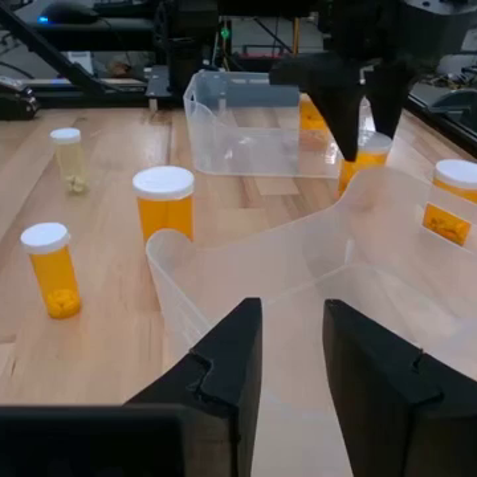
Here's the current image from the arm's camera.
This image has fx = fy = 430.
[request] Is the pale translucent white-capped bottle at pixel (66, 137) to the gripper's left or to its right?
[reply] left
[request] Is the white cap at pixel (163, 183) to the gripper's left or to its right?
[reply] left
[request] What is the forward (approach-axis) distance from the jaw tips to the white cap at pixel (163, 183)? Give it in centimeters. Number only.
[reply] 21.5
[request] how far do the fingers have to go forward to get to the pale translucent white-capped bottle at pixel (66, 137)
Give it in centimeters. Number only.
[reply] 32.4
